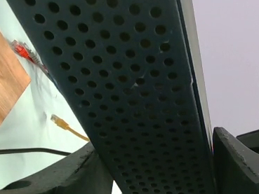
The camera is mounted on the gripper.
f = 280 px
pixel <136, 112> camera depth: 9.1 centimetres
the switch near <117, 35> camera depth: 7.4 centimetres
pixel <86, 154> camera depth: 10.7 centimetres
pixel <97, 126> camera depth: 9.8 centimetres
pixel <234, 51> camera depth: 85.7 centimetres
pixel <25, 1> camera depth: 7.2 centimetres
